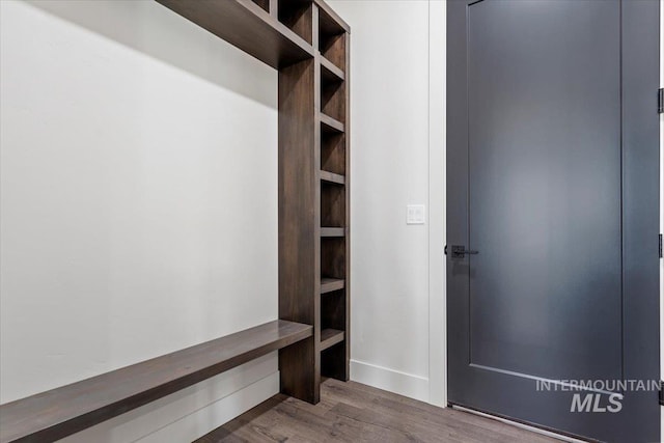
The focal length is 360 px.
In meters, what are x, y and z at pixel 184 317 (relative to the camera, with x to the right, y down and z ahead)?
(-0.71, 0.47, 1.72)

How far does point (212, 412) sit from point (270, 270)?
82cm

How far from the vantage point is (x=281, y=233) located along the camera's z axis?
226cm

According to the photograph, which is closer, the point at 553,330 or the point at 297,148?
the point at 553,330

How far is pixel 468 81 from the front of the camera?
2039 mm

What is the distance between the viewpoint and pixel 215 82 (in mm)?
1875

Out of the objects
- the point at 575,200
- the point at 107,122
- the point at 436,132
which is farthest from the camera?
the point at 436,132

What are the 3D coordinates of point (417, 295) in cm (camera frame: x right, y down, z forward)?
(53, 46, 222)

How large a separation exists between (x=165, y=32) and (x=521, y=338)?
2339 mm

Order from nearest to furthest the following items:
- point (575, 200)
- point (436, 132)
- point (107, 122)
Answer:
point (107, 122) < point (575, 200) < point (436, 132)

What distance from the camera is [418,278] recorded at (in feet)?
7.29

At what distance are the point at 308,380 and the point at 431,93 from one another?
1.88m

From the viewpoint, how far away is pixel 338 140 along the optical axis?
2500 mm

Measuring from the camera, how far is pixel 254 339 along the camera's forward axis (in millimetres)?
1826

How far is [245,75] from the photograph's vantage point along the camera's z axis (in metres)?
2.05

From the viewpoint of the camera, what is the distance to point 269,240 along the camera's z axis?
2215 mm

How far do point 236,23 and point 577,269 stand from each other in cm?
209

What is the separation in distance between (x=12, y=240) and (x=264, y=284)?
1227 mm

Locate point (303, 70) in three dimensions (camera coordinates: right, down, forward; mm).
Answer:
(-174, -922, 2168)

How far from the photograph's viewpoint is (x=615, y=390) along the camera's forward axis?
5.50ft

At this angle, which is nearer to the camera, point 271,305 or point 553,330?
point 553,330

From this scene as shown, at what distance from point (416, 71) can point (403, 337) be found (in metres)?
1.69

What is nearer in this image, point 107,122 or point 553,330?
point 107,122
